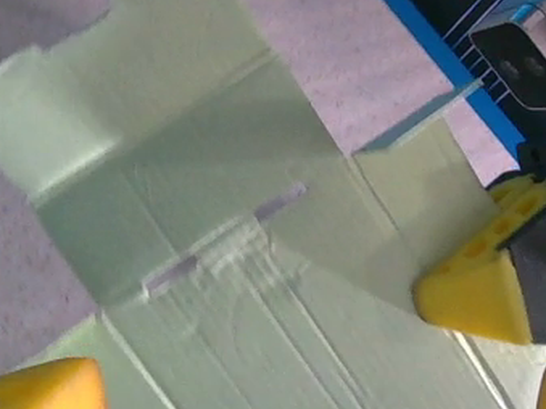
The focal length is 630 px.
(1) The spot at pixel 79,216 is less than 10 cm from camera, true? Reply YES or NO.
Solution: NO
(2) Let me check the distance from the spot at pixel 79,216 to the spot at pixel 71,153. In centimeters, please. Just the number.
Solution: 2.0
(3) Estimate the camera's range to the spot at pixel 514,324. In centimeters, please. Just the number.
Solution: 20.7
